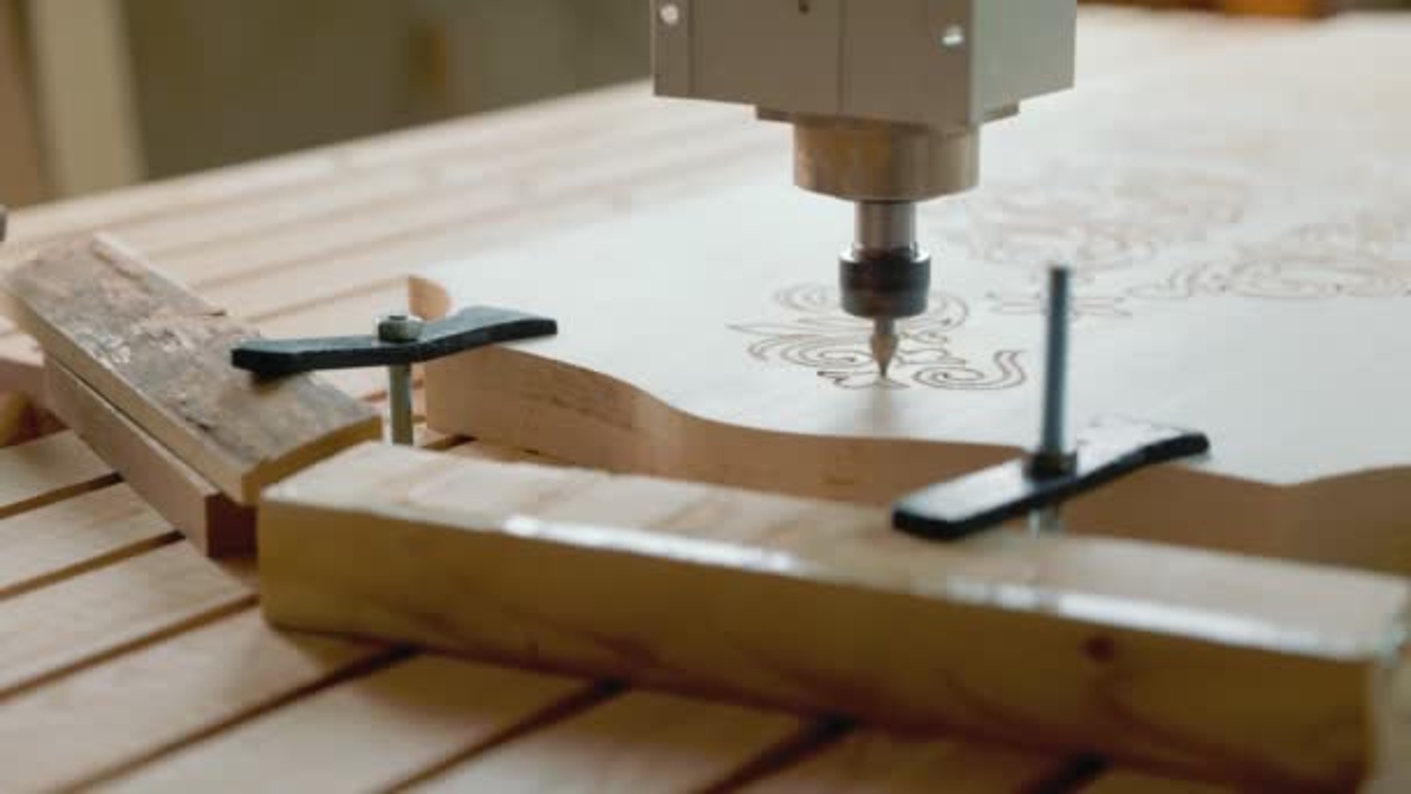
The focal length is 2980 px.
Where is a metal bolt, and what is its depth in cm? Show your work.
Location: (1054, 395)
Endpoints: (1047, 530), (1061, 265)
Size in pixels = √((1061 − 1047)² + (530 − 265)²) = 265 px
Real size ≈ 8.4 cm
Depth = focal length × real size / size in pixels = 2980 × 8.4 / 265 = 94.5 cm
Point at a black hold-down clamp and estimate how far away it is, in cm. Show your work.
Location: (393, 349)
Endpoints: (233, 365), (558, 328)
Size in pixels = √((558 − 233)² + (365 − 328)²) = 327 px
Real size ≈ 12.0 cm
Depth = focal length × real size / size in pixels = 2980 × 12.0 / 327 = 109.4 cm
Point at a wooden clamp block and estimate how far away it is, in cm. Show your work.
Location: (152, 470)
Endpoints: (45, 374), (249, 551)
Size in pixels = √((249 − 45)² + (551 − 374)²) = 270 px
Real size ≈ 9.6 cm
Depth = focal length × real size / size in pixels = 2980 × 9.6 / 270 = 106.0 cm
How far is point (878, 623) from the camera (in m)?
0.888
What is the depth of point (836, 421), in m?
1.058
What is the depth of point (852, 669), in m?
0.899
